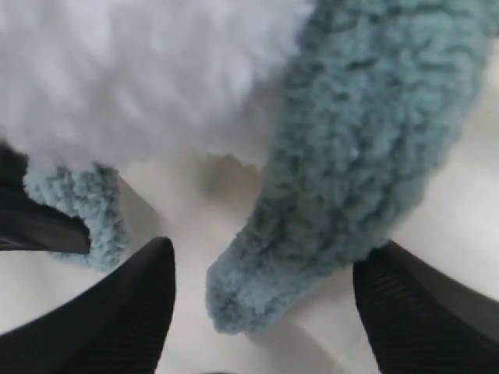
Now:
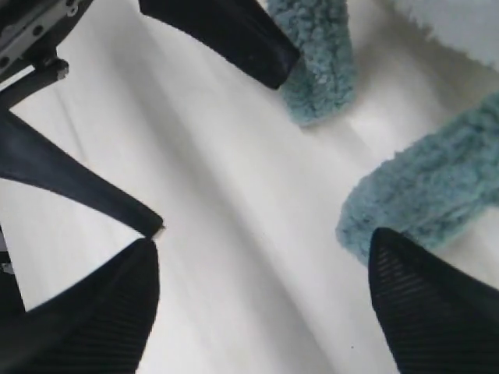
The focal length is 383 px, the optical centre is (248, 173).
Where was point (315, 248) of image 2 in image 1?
[175, 358]
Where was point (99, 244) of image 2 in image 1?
out of view
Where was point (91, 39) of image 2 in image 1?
out of view
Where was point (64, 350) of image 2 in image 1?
on the gripper
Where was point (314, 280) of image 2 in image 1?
out of view
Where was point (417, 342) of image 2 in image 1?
on the gripper
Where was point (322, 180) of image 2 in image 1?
hidden
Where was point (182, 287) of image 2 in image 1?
out of view
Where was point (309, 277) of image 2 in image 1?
out of view
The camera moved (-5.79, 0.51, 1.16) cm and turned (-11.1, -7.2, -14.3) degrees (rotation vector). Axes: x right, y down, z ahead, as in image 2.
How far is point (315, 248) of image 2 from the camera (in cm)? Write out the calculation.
In image 1: (175, 358)
Lens distortion: small
Corrected for the turn = (175, 358) rotated by (11.1, 7.2, 14.3) degrees = (196, 256)
Shift in x = 196 - 315 = -119 px
Pixels from centre = 196 - 248 = -52 px
Depth = (focal length * move right - pixels from centre * move ahead) / shift = (383 * (-5.79) - (-52) * 1.16) / (-119) = (-2217.57 - (-60.32)) / (-119) = -2157.25 / (-119) = 18.1 cm
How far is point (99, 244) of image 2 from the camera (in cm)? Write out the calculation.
In image 1: out of view, so can't triangulate
Depth by eye ≈ 29.1 cm
